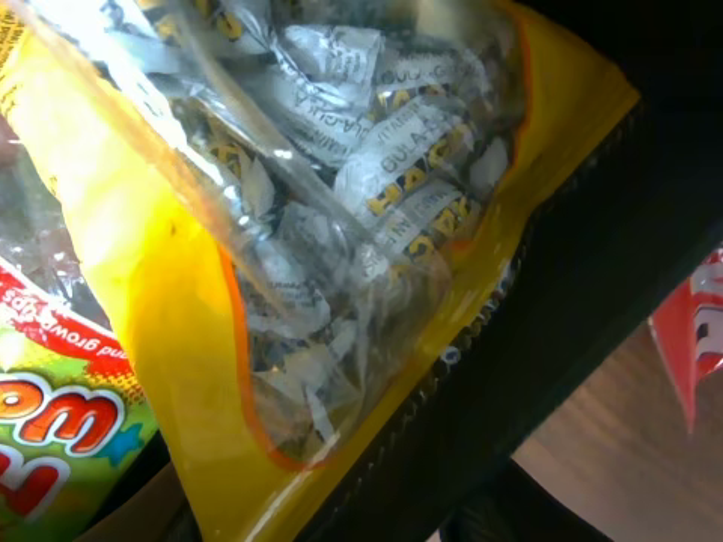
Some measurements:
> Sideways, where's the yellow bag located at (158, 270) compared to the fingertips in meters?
Relative to the jaws, the side-to-side position of the yellow bag located at (158, 270) is 0.024 m left.
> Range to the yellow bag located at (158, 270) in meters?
In this image, the depth of the yellow bag located at (158, 270) is roughly 0.068 m.
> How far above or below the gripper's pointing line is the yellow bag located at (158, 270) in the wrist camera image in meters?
In the wrist view, the vertical jog that puts the tool tip in line with the yellow bag located at (158, 270) is 0.043 m up.
